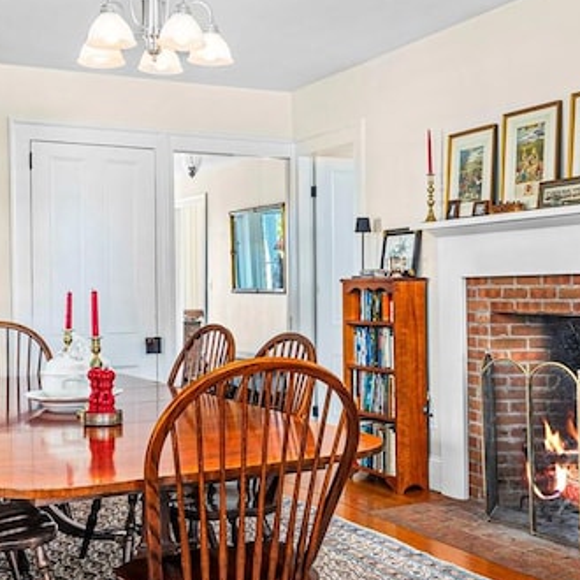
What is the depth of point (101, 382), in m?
2.414
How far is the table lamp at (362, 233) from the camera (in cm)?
490.4
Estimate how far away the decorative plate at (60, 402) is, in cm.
273.9
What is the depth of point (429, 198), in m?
4.344
